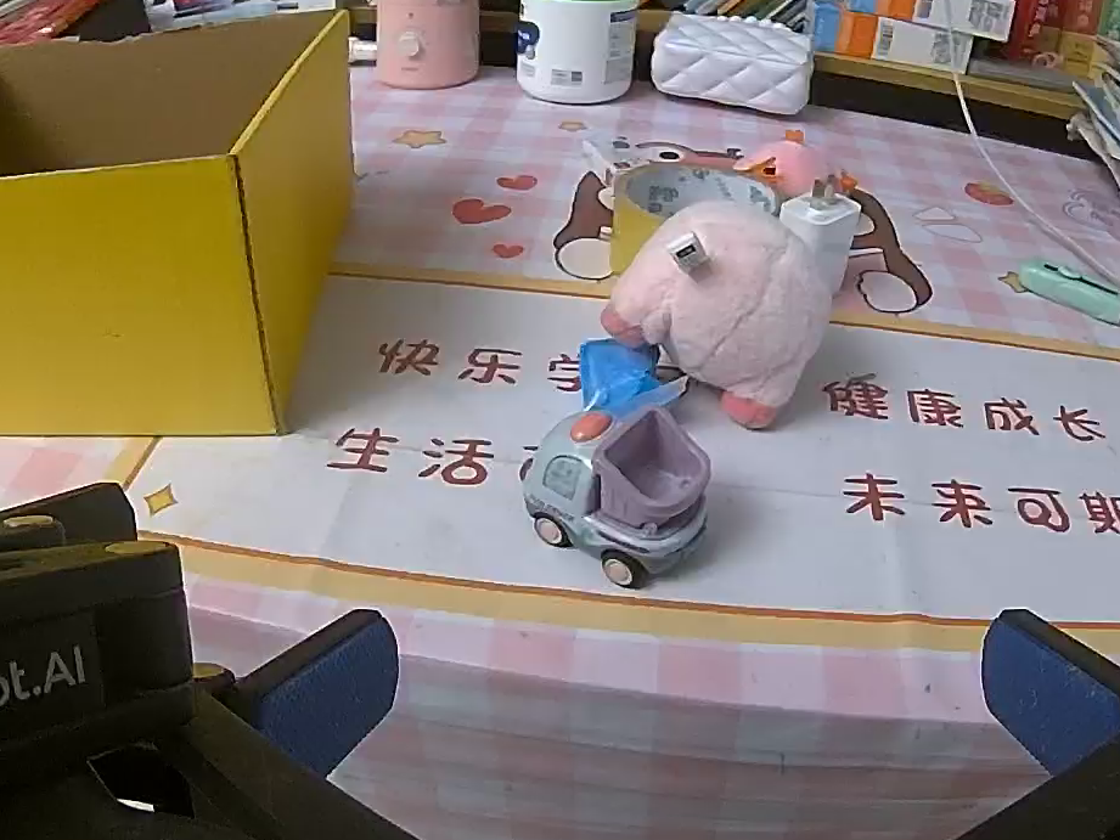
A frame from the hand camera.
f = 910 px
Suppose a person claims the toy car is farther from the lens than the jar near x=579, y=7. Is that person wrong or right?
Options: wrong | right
wrong
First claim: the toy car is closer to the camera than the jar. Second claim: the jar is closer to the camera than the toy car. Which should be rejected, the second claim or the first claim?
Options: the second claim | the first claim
the second claim
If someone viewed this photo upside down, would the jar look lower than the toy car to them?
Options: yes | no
yes
